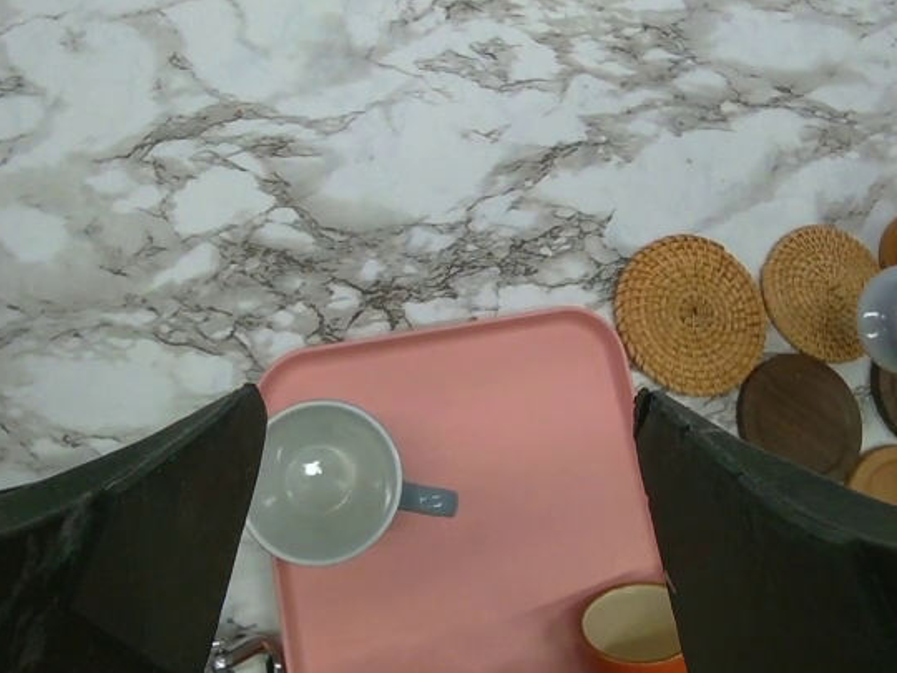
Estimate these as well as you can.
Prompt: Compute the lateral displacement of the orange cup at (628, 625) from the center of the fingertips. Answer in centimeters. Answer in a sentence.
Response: The lateral offset of the orange cup at (628, 625) from the gripper fingertips is 8.8 centimeters right.

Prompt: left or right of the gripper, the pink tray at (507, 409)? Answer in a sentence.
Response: From the hand's current position, the pink tray at (507, 409) is to the right.

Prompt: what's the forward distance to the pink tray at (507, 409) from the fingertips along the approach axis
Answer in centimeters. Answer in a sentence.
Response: The fingertips would draw level with the pink tray at (507, 409) after a forward move of 12.9 centimeters.

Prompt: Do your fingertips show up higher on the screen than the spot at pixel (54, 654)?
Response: Yes.

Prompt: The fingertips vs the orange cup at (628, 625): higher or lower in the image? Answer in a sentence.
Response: In the image, the fingertips appear higher than the orange cup at (628, 625).

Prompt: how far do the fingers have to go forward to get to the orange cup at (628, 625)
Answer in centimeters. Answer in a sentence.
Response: Moving straight along its axis, the tool tip reaches the level of the orange cup at (628, 625) after 1.7 centimeters.

